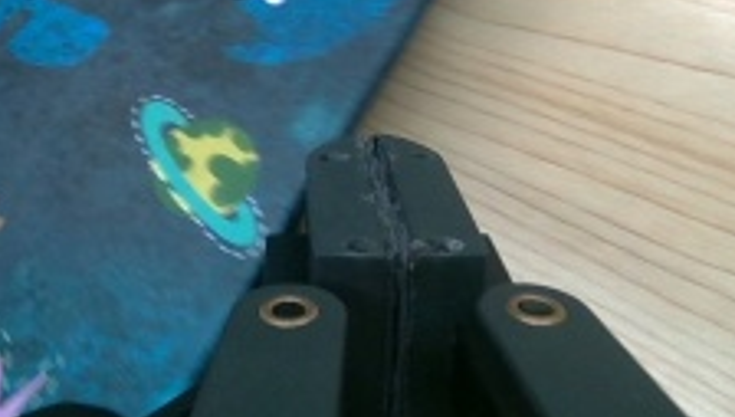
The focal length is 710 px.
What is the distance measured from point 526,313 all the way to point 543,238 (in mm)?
56

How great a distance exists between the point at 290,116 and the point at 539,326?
0.171 feet

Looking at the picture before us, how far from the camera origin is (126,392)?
0.09 metres

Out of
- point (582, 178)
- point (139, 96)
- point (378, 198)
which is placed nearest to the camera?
point (378, 198)

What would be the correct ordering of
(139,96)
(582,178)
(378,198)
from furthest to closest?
(582,178) > (139,96) > (378,198)

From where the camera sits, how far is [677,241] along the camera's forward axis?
0.415 feet

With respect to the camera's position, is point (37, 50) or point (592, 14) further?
point (592, 14)

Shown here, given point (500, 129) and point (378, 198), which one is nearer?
point (378, 198)

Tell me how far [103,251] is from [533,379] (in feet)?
0.21

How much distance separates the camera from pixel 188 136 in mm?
106

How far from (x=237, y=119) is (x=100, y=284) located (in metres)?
0.03

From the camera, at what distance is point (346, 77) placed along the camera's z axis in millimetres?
109

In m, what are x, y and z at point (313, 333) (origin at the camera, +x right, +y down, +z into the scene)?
(-0.005, 0.012, 0.068)

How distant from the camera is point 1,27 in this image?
11.8 cm

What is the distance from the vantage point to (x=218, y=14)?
11.6 centimetres

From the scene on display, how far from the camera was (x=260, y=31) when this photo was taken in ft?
0.37

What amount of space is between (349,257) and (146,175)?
0.142ft

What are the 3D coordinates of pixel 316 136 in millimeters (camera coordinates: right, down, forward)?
(-8, -11, 104)

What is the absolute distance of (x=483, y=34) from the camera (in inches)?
5.79

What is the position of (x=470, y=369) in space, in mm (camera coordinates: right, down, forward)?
(10, 16, 75)

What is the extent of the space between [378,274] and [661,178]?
0.08 m

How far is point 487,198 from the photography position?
132 mm

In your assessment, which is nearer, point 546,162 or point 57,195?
point 57,195
